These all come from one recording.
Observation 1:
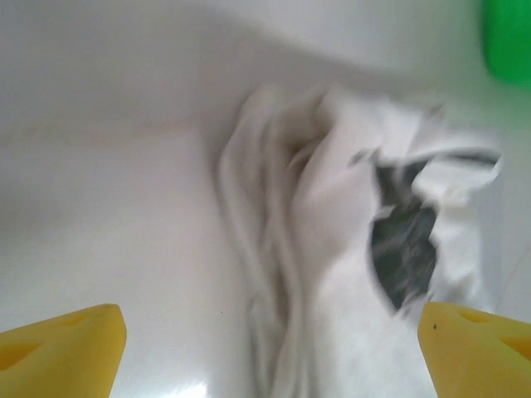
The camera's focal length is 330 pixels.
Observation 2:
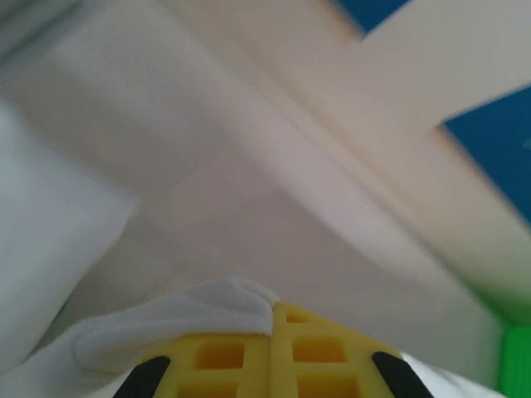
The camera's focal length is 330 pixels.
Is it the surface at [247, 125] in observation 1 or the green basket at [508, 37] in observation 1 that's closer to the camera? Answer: The surface at [247, 125] in observation 1.
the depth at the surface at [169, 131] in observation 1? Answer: Depth: 146mm.
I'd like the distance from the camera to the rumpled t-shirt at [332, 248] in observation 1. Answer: Depth: 141mm.
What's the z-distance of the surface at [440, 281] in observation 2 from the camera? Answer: It's 508mm away.
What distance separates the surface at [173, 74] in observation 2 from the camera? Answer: I'd estimate 342mm.
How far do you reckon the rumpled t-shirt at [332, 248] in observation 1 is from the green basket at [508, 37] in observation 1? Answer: My estimate is 286mm.
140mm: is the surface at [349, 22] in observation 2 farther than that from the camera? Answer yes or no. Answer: Yes
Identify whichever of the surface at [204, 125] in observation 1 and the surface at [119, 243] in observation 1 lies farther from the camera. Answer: That's the surface at [204, 125] in observation 1.
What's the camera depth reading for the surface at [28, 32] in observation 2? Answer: About 284mm.
